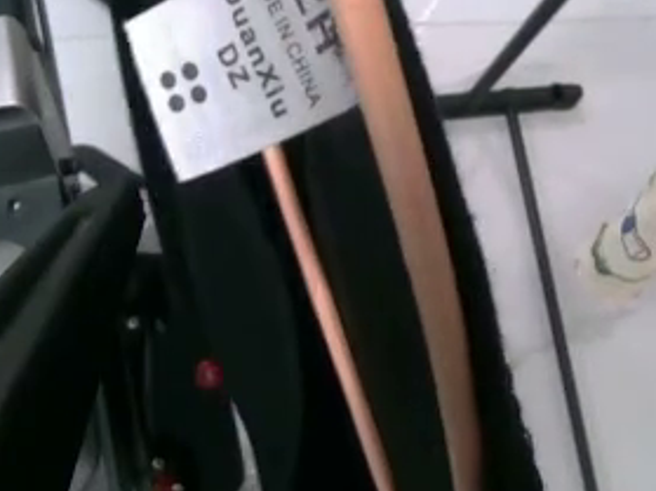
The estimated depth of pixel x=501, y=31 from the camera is 128.1 centimetres.
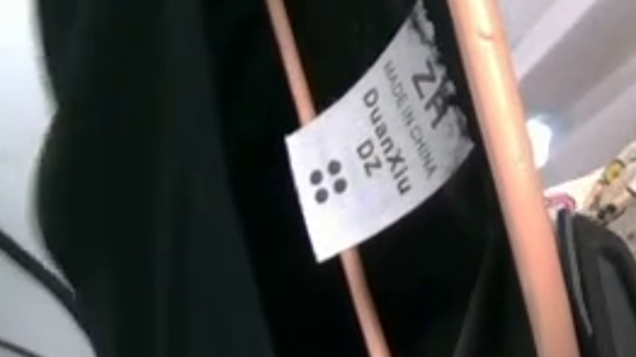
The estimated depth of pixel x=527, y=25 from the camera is 149.3 centimetres.
